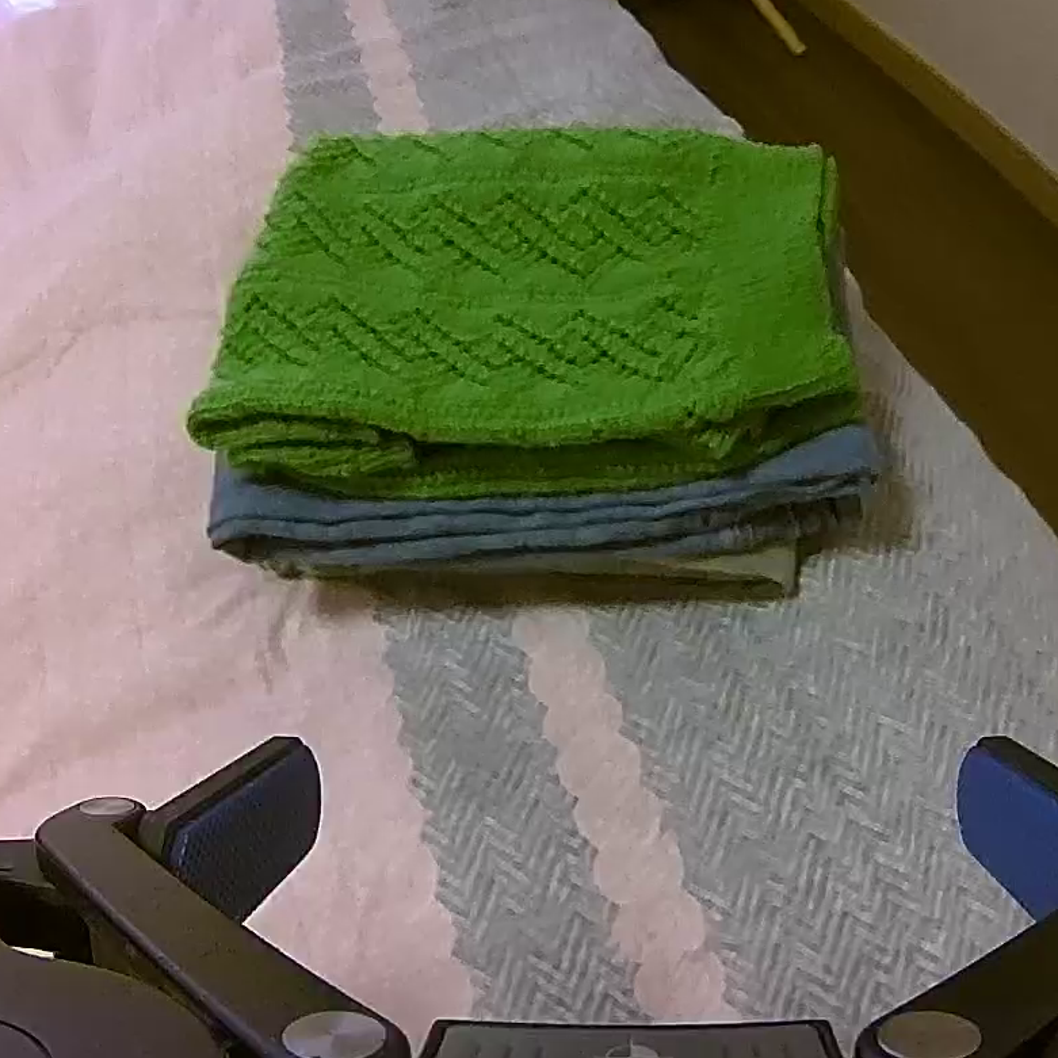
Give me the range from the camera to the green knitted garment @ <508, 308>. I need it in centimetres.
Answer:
About 44.8 centimetres
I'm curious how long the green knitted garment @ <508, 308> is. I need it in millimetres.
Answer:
About 270 millimetres
